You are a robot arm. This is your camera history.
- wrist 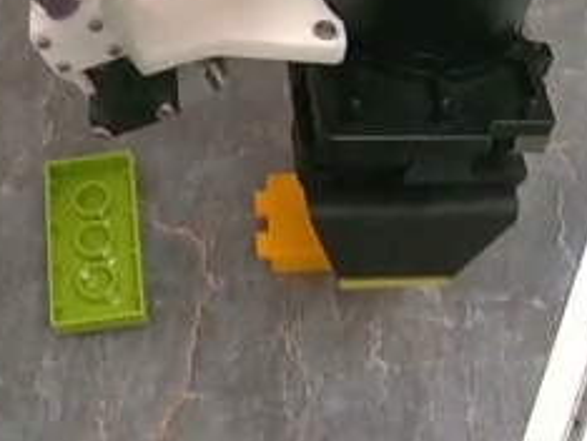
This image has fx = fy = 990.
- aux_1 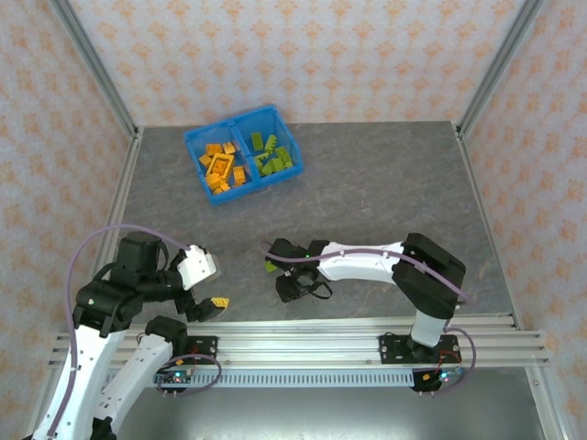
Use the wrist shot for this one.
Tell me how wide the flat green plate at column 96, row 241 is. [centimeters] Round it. Just about 3 centimetres.
